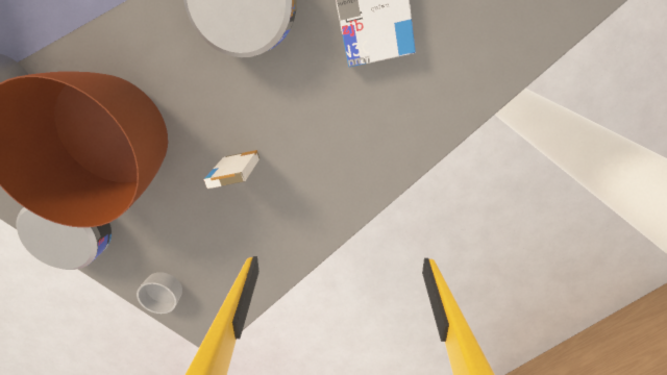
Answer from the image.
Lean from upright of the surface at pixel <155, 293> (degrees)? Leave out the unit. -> 88
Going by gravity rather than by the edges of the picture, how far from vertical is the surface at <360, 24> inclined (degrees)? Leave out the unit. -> 90
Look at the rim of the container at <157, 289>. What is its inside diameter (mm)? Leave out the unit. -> 42
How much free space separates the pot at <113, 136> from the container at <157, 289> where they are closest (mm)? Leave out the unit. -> 113
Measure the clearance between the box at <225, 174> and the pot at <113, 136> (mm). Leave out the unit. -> 47
